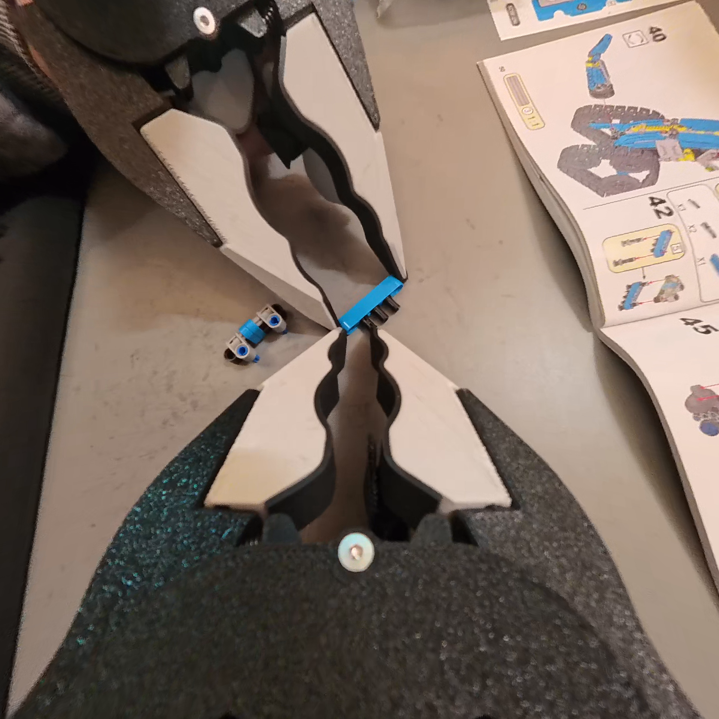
the point at 507,84 vs the point at 533,266 nearer camera	point at 533,266
the point at 538,671 camera range (inches)	1.6
the point at 225,280 z-depth (inches)	6.9
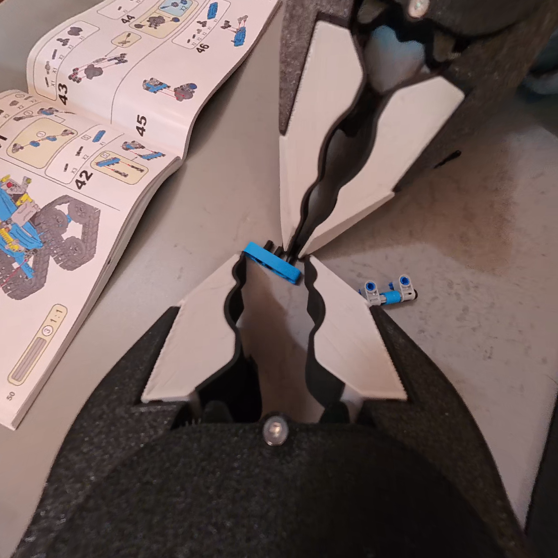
the point at 240,364 vs the point at 543,64 nearer camera	point at 240,364
the point at 476,87 camera range (inches)	3.5
the point at 536,503 z-depth (inches)	4.9
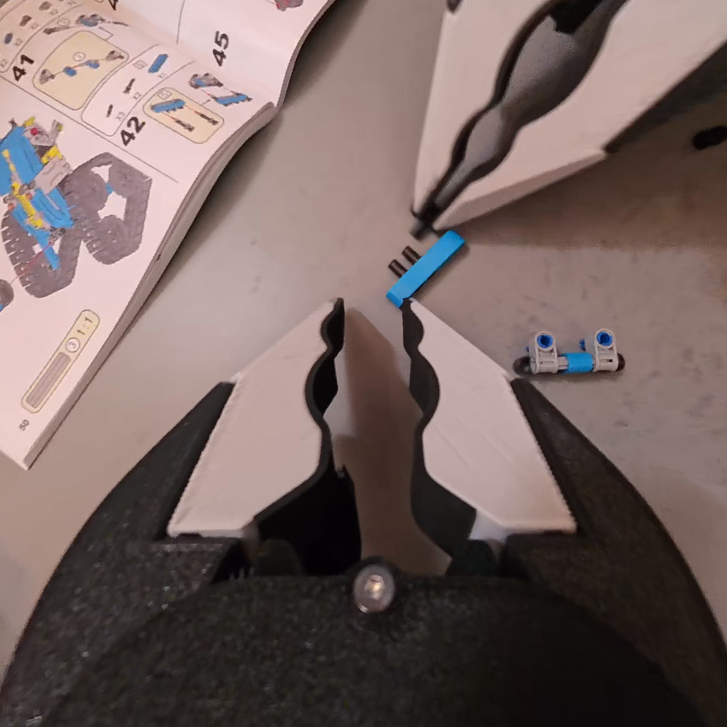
the point at 26,309 vs the point at 308,492 nearer camera	point at 308,492
the point at 618,140 camera range (inches)	4.1
the point at 241,329 z-depth (inches)	6.5
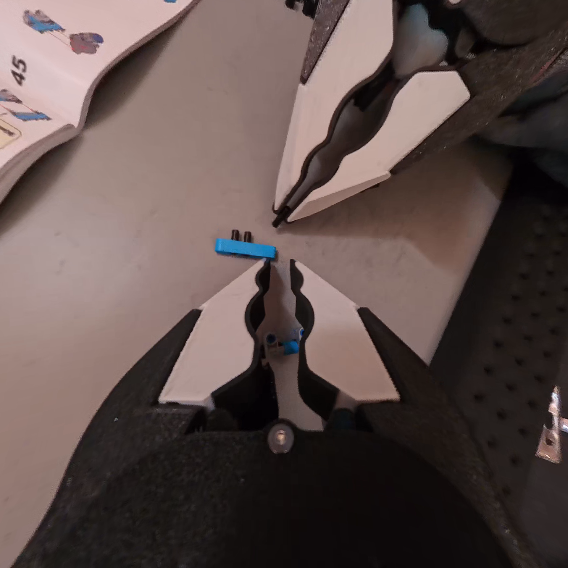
the point at 179,392 vs the point at 80,168 nearer camera	point at 179,392
the point at 497,64 camera range (inches)	3.8
the point at 180,352 z-depth (inches)	3.0
